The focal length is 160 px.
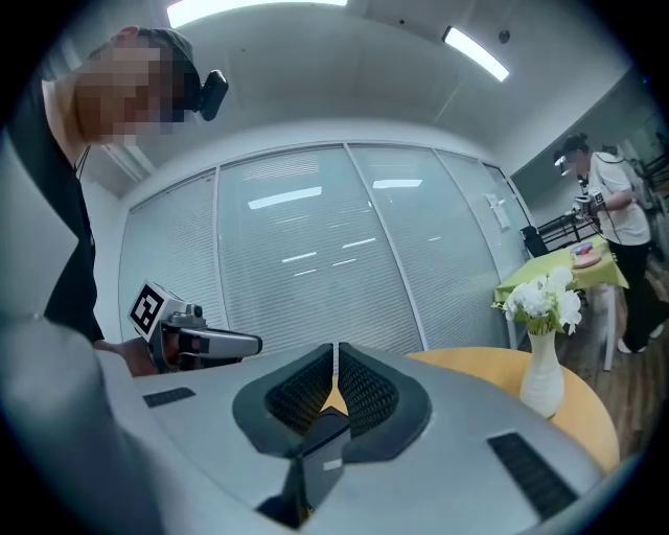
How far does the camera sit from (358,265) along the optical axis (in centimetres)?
96.2

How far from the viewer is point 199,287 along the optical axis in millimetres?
796

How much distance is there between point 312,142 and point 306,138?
10.0 centimetres

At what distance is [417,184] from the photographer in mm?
1221

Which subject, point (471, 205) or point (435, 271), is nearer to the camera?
point (435, 271)

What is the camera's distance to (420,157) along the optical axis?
1350 mm

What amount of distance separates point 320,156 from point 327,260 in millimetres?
911

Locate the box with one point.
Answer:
[319, 444]

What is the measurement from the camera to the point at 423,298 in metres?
0.963

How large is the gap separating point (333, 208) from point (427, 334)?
104.9cm

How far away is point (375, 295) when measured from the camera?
0.932 m

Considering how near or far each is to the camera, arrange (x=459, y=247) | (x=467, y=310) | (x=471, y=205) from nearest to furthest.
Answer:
(x=467, y=310)
(x=459, y=247)
(x=471, y=205)

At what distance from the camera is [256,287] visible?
852mm

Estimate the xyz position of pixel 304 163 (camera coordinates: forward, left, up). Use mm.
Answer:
(1115, 241, 820)

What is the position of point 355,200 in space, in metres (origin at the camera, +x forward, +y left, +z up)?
(1.078, -0.149, 0.478)

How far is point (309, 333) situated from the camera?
82.9 centimetres

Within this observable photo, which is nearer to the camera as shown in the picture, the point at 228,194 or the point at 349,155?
the point at 228,194

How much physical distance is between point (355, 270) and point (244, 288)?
673 mm
